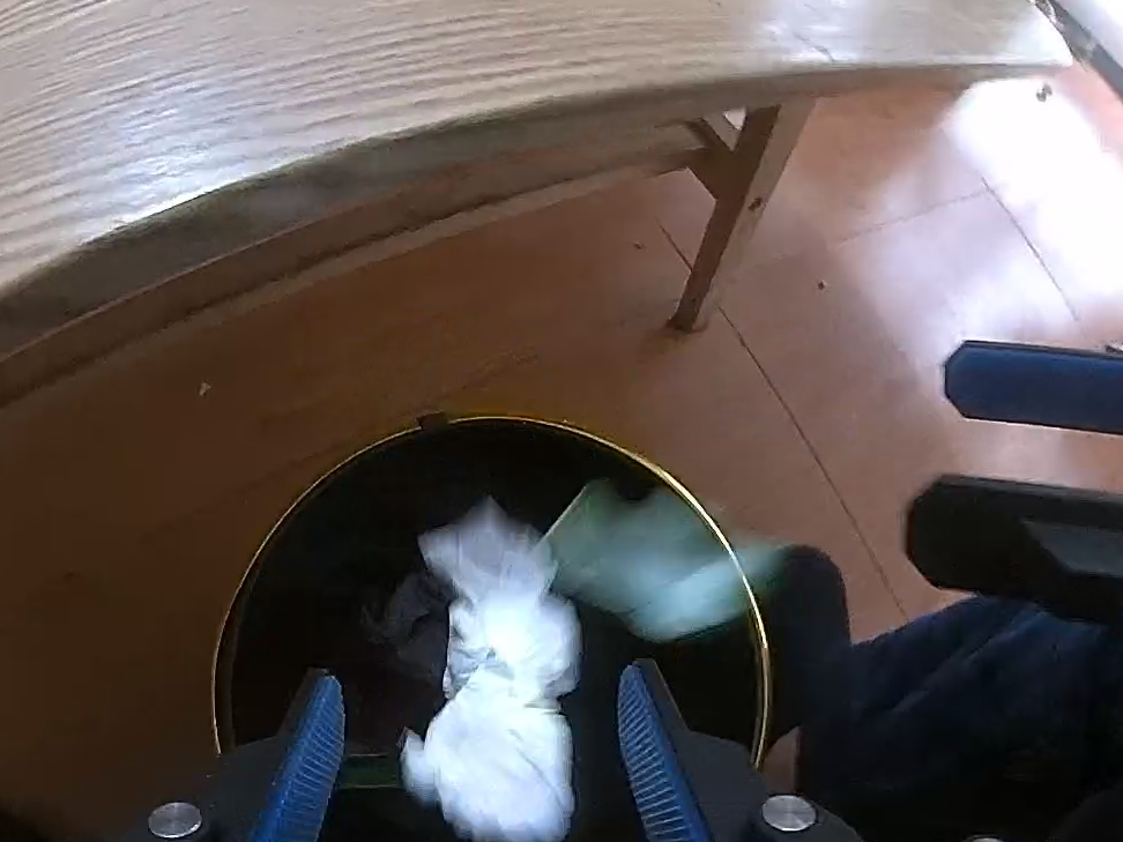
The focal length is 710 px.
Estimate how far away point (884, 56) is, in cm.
18.4
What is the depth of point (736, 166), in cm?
43.6
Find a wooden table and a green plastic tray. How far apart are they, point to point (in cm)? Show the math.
Wooden table: pixel (123, 102), depth ≈ 11.8 cm
Green plastic tray: pixel (645, 565), depth ≈ 31.7 cm
Gap in the image plane ≈ 18.9 cm
Depth gap = 31.7 - 11.8 = 19.9 cm
Distance = sqrt(gap in the image plane^2 + depth gap^2) = sqrt(18.9^2 + 19.9^2) = 27.4 cm
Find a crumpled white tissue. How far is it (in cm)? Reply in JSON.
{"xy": [498, 693], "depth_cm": 29.5}
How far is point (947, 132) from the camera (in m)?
0.943
